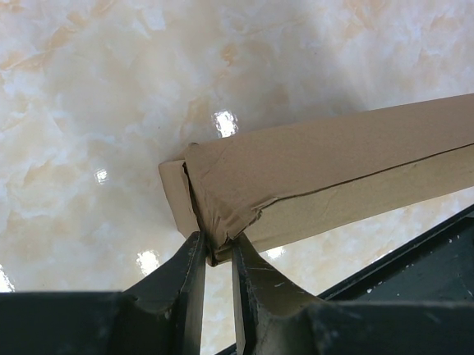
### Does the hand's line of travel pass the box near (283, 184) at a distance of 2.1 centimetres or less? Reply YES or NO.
NO

